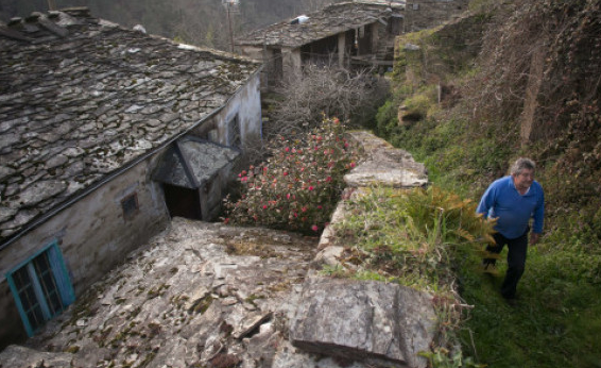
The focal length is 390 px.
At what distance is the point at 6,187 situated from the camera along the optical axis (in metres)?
5.44

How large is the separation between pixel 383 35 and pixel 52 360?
20.6 meters

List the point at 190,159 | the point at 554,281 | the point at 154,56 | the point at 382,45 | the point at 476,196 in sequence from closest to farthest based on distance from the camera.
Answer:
the point at 554,281, the point at 476,196, the point at 190,159, the point at 154,56, the point at 382,45

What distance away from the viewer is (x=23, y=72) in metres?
8.07

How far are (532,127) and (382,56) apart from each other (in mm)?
14457

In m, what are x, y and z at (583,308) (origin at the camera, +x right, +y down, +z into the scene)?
(2.95, 1.30, 4.00)

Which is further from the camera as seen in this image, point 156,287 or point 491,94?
point 491,94

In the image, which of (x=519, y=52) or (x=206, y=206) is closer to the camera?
(x=519, y=52)

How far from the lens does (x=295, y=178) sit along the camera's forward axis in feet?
21.3

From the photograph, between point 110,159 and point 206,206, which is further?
point 206,206

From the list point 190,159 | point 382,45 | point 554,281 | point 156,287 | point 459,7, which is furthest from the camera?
point 382,45

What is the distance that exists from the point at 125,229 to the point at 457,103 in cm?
723

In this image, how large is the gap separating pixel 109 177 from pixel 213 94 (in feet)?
11.1

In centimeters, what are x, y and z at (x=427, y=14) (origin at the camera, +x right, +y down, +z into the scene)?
(545, -727, 1648)

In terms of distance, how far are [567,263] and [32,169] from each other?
23.5 feet

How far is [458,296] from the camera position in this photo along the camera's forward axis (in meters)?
2.98

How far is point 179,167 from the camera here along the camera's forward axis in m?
7.78

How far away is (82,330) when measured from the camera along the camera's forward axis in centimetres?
510

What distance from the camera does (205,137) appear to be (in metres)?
9.07

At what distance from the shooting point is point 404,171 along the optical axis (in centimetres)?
518

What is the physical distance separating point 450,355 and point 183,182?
6.12 m

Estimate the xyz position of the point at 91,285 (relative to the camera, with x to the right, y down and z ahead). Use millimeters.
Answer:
(-3353, 1630, 6584)

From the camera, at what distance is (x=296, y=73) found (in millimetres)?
15258
